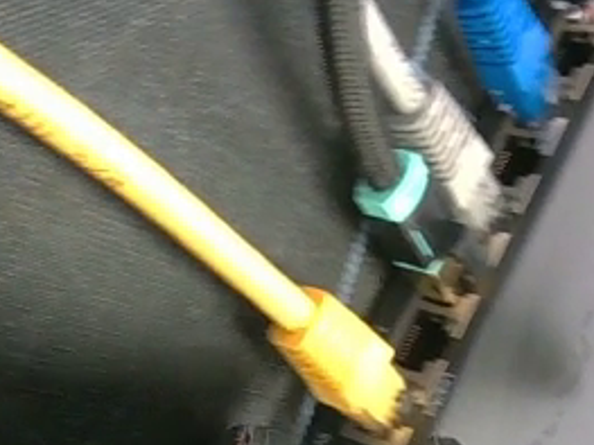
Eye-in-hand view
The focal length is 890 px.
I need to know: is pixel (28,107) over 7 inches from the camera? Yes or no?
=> no
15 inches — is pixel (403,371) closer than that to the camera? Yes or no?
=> yes
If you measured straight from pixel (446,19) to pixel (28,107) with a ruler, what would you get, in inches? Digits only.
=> 3.9
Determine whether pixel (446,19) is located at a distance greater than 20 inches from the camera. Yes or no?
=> no
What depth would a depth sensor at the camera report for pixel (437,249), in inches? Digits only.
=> 6.3
